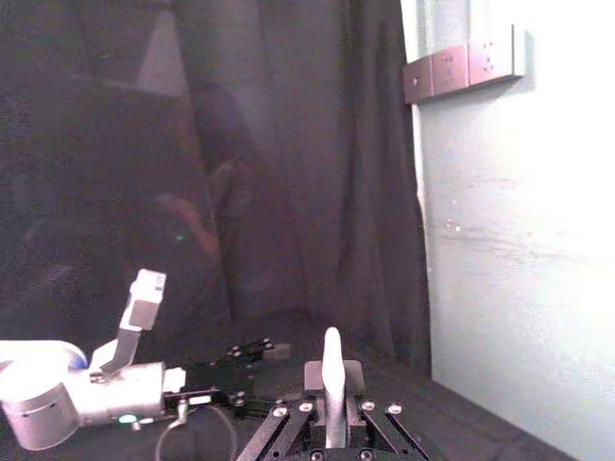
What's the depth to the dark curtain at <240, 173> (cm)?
86.0 cm
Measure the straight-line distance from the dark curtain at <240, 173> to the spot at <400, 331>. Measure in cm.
56.5 cm
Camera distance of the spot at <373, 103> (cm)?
89.6 cm
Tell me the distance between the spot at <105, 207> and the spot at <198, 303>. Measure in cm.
29.4 cm
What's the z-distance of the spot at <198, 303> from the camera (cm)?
88.6 cm
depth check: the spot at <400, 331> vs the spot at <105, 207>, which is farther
the spot at <400, 331>
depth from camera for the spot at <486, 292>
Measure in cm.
83.1 cm
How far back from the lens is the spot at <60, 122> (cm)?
71.9 cm
